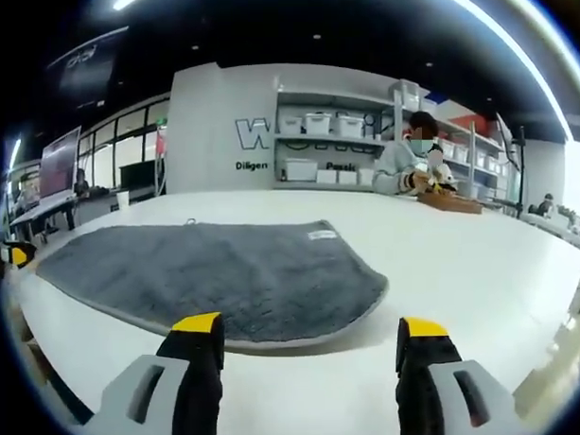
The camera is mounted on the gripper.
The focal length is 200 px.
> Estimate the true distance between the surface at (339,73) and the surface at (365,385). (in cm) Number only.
338.5
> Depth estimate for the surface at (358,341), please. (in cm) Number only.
13.7
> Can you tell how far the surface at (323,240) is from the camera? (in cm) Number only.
35.7
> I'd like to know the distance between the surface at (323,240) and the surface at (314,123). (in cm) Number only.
202.3
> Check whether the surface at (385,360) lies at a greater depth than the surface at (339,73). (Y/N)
N
